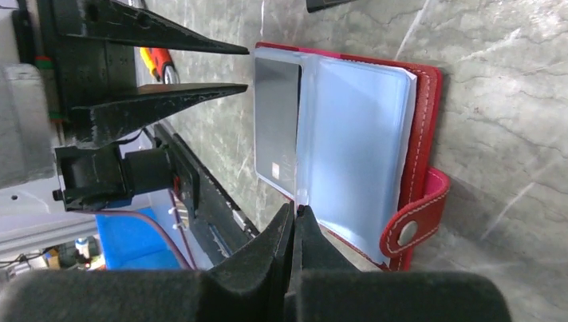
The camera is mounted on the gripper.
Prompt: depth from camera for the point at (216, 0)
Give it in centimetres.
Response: Roughly 31.1 centimetres.

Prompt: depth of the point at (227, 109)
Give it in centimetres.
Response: Roughly 33.4 centimetres.

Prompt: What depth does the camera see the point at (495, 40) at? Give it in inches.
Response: Roughly 4.5 inches.

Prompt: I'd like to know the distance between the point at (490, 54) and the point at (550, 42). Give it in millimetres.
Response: Roughly 19 millimetres.

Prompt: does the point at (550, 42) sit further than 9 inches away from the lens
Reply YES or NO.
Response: NO.

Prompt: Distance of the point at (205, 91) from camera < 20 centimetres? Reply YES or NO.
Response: NO.

